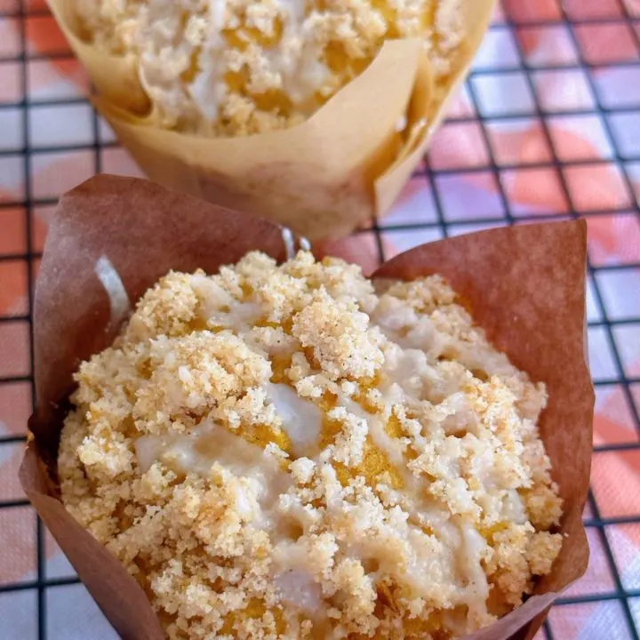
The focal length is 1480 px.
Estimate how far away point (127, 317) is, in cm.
23.0
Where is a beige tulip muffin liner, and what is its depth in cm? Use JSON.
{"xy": [212, 238], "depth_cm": 23.2}
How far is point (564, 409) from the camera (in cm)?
21.7
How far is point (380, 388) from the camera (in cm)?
21.0
